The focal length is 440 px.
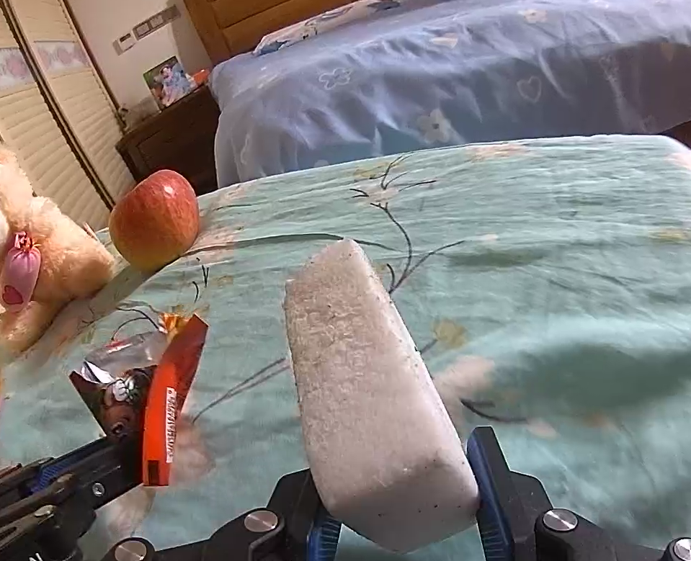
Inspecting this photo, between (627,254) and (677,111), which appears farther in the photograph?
(677,111)

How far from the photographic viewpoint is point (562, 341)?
0.161 metres

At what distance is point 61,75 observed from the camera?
59.74 inches

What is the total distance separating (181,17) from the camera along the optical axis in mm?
2017

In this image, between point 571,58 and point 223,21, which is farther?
point 223,21

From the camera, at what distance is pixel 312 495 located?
84mm

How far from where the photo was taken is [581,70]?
0.501 meters

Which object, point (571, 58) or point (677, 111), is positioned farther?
point (677, 111)

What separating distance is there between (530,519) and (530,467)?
0.242 ft

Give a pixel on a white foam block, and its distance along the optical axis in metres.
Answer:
[374, 405], 0.083 metres

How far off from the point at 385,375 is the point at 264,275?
0.229m

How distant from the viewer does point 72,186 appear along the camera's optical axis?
4.627ft

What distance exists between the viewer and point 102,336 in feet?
1.139

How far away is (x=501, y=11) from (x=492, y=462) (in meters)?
0.670

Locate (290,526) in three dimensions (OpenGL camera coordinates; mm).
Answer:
(-12, -46, -75)

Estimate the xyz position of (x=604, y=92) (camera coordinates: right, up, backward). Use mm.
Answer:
(359, 283, -519)

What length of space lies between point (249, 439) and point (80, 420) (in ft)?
0.547

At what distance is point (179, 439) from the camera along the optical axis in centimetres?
21.4
